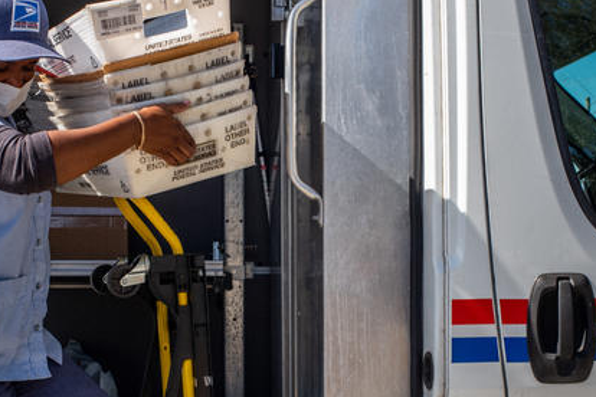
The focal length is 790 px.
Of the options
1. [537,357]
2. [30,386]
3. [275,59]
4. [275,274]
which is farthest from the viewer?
[275,274]

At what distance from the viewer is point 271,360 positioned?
3.74 meters

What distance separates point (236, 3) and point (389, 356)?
2.47 meters

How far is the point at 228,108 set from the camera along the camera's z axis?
204 cm

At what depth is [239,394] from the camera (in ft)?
12.0

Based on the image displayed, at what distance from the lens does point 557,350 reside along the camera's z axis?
1.70 m

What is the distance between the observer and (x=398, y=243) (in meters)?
1.89

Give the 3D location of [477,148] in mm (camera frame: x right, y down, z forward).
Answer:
(393, -108, 1756)

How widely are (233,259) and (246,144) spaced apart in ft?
5.25

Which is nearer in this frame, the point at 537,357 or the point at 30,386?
the point at 537,357

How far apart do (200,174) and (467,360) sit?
844mm

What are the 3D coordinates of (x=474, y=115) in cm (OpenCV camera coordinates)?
(39, -18, 177)

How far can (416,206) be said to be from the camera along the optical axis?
1843 mm

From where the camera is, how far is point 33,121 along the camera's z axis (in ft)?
7.39

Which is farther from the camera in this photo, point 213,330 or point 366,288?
point 213,330

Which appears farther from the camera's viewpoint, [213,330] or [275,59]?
[213,330]

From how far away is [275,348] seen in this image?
3510mm

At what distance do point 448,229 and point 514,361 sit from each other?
12.6 inches

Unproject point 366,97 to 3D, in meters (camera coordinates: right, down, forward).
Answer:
(0.16, -0.24, 1.92)

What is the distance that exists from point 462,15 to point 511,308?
2.17 feet

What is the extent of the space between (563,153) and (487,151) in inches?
7.2

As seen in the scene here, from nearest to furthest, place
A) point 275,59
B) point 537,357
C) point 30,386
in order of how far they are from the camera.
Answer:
point 537,357 → point 30,386 → point 275,59

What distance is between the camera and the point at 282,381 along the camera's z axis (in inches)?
122
